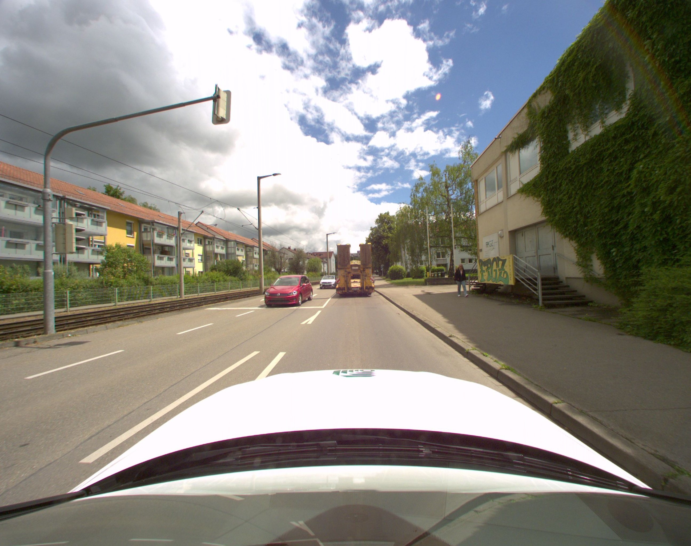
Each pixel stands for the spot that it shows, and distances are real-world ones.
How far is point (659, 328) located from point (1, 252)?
102ft

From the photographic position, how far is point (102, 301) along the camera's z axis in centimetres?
1751

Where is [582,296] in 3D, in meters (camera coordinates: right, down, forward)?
(7.50, 0.81, 8.35)

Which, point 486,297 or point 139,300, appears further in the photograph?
point 139,300

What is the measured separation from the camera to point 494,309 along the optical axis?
8831 mm

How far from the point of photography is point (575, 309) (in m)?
7.61

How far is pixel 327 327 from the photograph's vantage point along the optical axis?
7.51 metres

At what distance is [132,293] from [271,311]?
15.2m

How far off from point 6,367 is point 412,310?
1031cm

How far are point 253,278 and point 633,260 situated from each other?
128 ft

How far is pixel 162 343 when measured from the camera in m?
6.29

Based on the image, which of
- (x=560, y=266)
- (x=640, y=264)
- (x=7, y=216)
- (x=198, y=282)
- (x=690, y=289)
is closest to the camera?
(x=690, y=289)

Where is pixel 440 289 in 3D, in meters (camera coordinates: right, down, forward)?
(6.93, 1.38, 19.86)

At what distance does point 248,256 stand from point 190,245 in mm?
18061

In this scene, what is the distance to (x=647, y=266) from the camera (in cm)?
590

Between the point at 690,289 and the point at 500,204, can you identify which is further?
the point at 500,204

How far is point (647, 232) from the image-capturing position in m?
5.84

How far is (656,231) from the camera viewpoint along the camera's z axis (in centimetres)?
562

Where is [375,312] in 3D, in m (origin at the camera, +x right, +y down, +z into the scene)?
(1.02, 1.65, 10.48)

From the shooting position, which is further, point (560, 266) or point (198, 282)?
point (198, 282)

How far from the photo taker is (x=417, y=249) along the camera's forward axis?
29.0m

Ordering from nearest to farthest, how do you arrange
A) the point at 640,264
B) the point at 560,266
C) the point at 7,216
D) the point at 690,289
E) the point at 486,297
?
the point at 690,289 → the point at 640,264 → the point at 560,266 → the point at 486,297 → the point at 7,216

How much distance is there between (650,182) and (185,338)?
11553 millimetres
